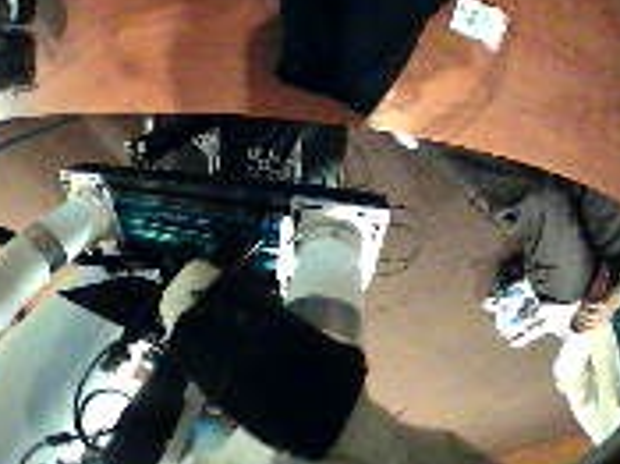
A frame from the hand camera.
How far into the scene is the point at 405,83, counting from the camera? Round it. 0.22m from the camera.
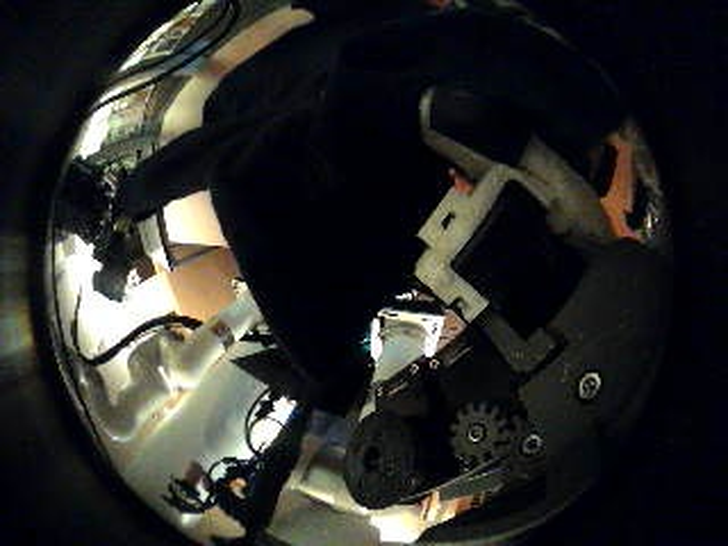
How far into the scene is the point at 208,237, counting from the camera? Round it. 0.37m from the camera.
